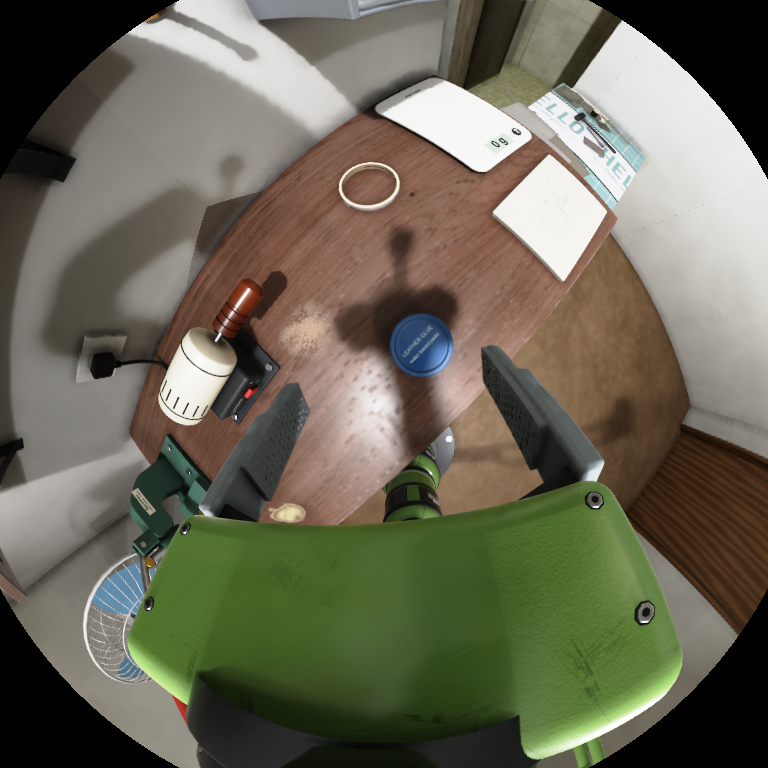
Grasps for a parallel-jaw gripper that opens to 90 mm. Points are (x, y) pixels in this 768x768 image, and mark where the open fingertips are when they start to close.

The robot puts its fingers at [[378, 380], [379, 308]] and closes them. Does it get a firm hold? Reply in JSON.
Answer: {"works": false, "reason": "slips"}

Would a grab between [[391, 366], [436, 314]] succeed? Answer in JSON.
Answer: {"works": true}

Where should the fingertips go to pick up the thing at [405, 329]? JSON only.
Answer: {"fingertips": [[419, 380], [420, 308]]}

